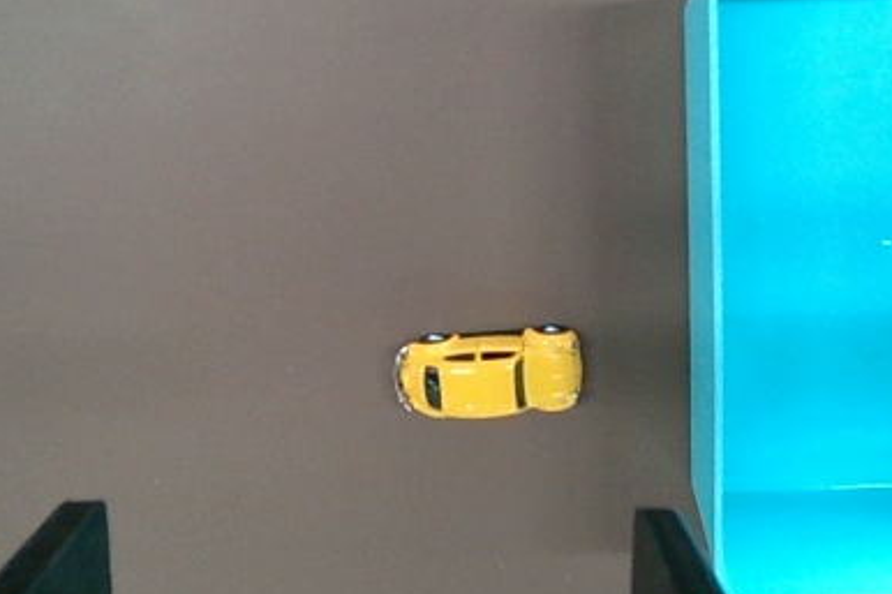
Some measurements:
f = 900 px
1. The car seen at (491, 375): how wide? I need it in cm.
4.7 cm
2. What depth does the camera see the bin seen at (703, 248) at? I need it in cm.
45.1 cm
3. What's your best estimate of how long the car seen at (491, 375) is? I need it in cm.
10.9 cm
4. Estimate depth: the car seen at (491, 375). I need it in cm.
50.2 cm
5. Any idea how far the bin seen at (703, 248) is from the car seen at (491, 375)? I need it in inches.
5.4 in
